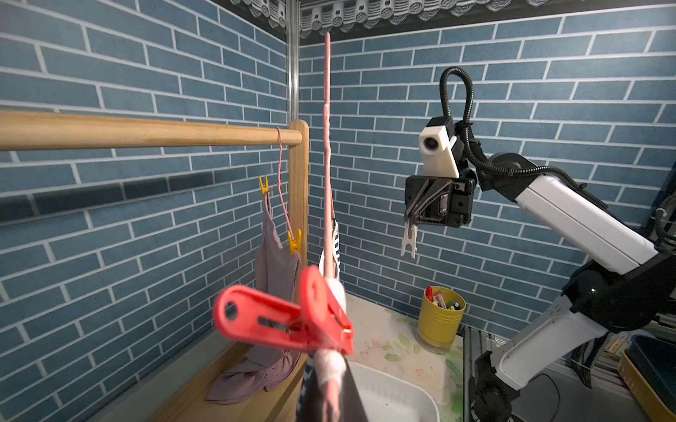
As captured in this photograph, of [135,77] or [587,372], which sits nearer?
[135,77]

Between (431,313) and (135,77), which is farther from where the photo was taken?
(431,313)

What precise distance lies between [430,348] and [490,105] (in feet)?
2.214

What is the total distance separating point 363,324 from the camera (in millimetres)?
807

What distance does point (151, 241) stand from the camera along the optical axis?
554mm

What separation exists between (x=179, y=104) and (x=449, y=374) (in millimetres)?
949

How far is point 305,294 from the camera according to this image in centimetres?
7.8

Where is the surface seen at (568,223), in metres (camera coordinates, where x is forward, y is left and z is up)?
(0.353, -0.357, 0.005)

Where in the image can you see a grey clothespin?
(408, 241)

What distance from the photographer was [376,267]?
3.078 ft

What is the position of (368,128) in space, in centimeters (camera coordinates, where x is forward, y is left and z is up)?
(80.1, -12.8, 30.8)

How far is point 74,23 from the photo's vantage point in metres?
0.385

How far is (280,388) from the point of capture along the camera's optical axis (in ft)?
1.910

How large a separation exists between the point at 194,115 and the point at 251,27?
306mm

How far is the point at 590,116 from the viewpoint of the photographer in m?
0.552

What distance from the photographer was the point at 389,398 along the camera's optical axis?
0.573 meters

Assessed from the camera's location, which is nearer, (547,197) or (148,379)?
(547,197)

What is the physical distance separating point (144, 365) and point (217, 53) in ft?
2.509
